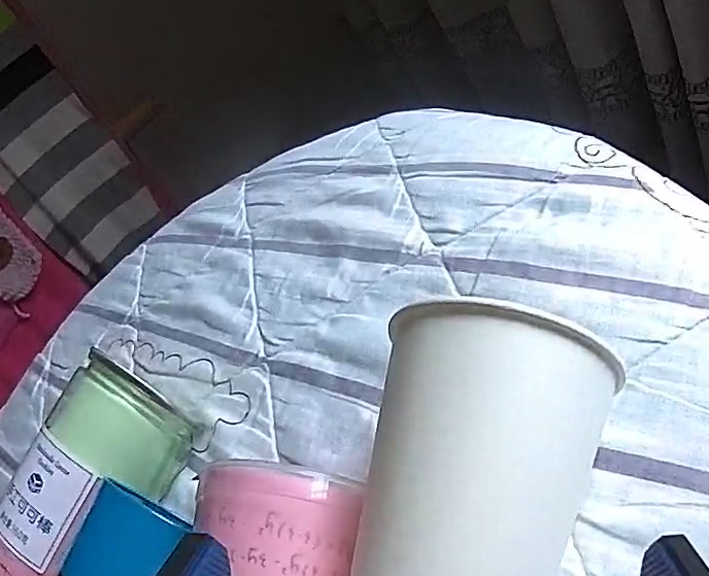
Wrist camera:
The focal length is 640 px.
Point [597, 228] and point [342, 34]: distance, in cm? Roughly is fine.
123 cm
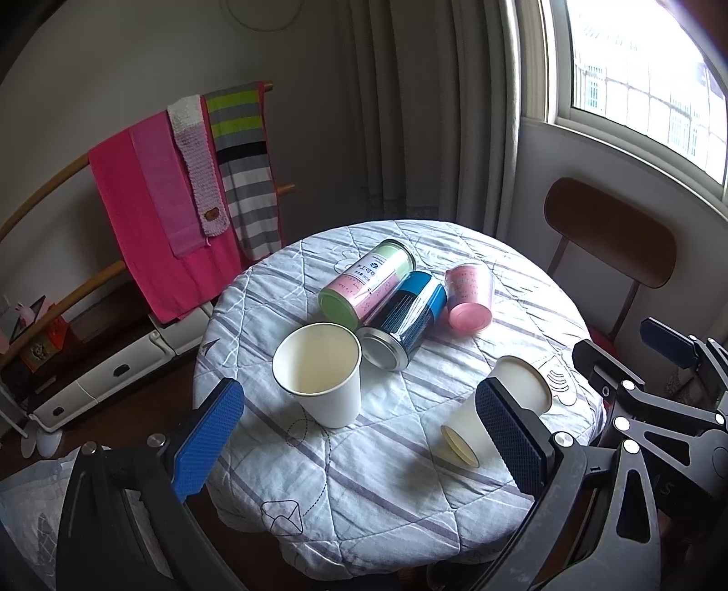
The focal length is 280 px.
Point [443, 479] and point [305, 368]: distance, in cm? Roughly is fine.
17 cm
